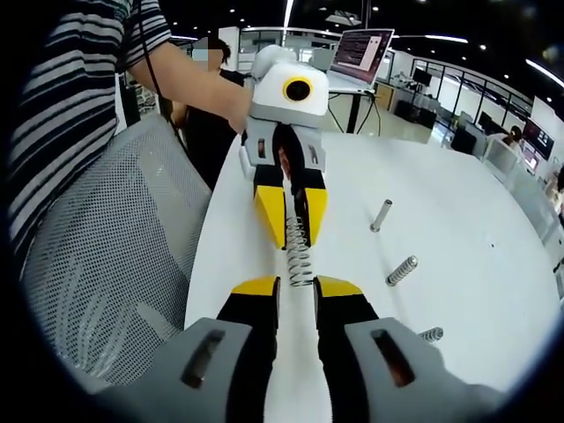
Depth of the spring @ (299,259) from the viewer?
about 12.2 centimetres

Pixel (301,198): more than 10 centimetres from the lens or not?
yes

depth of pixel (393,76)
about 390.0 centimetres

